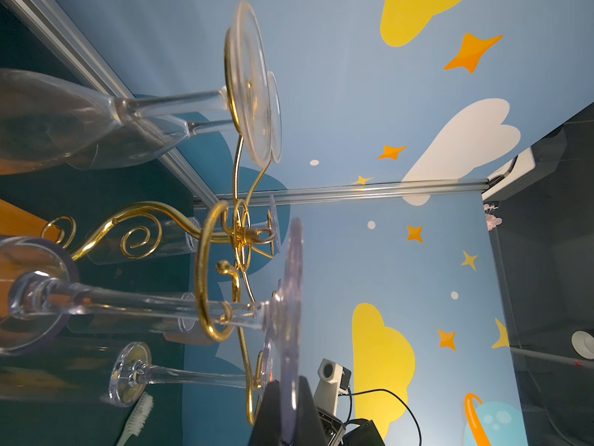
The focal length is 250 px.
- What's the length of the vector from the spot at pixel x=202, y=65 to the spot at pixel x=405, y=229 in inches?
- 25.7 inches.
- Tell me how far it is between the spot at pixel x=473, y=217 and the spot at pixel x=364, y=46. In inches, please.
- 24.4 inches.
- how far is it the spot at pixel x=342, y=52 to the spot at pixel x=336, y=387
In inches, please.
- 18.8 inches.
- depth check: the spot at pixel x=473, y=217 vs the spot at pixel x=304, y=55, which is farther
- The spot at pixel x=473, y=217.
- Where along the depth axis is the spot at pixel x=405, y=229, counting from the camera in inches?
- 30.5 inches.
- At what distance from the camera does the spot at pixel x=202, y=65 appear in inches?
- 16.1 inches.
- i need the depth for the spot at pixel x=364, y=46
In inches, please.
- 15.2 inches.
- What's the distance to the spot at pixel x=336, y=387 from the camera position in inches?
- 15.0 inches.
